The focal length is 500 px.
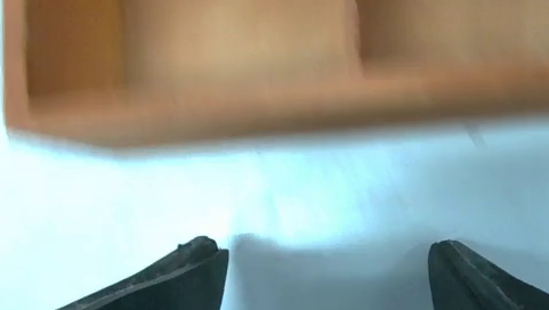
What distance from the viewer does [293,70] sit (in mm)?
165

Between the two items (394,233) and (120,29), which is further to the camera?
(120,29)

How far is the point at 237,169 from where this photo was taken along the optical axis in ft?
0.544

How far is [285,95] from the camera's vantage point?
0.115 metres

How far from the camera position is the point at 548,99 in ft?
0.392

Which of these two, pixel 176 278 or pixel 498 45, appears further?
pixel 498 45

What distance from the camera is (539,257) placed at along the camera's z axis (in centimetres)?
13.7

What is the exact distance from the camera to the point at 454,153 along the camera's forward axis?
0.485ft

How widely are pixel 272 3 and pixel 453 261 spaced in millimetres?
104

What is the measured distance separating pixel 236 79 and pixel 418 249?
3.19 inches

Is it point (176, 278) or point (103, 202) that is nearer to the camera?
point (176, 278)

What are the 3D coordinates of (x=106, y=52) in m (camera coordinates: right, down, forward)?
(-0.053, -0.032, 0.169)

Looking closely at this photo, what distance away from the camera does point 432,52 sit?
0.502 feet

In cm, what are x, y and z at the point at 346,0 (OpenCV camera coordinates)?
(2.4, -5.0, 16.2)

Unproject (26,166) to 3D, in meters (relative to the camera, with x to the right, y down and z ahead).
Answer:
(-0.087, 0.005, 0.187)

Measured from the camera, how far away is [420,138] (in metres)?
0.151

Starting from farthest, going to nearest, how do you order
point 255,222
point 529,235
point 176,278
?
point 255,222 → point 529,235 → point 176,278

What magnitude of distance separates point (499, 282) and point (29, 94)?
0.399 feet

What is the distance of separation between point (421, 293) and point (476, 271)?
44 millimetres

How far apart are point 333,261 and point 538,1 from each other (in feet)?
0.336

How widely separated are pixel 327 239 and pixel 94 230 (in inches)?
3.20

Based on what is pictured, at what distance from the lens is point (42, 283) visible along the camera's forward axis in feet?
0.591

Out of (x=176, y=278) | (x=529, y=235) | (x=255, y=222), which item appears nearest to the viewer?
(x=176, y=278)
